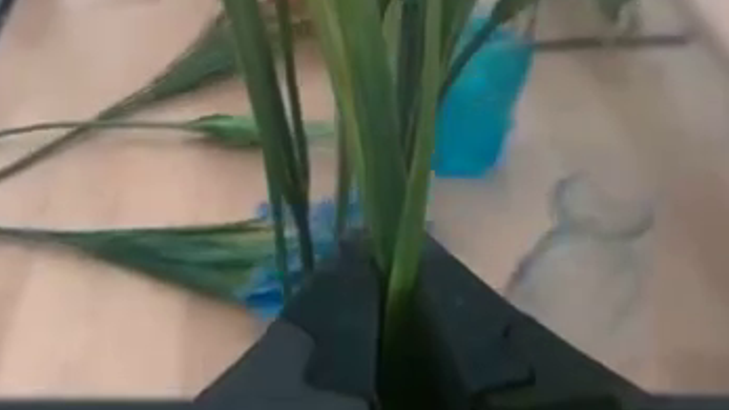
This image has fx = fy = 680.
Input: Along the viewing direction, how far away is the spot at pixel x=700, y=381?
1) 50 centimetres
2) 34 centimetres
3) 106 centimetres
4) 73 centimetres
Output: 2)
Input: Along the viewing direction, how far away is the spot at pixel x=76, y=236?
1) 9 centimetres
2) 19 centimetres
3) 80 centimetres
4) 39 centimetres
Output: 4)
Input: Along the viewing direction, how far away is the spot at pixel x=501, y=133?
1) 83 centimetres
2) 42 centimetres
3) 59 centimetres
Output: 2)
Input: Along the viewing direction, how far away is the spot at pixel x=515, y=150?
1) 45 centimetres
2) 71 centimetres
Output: 1)
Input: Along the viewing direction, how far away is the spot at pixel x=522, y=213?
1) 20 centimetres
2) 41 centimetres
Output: 2)
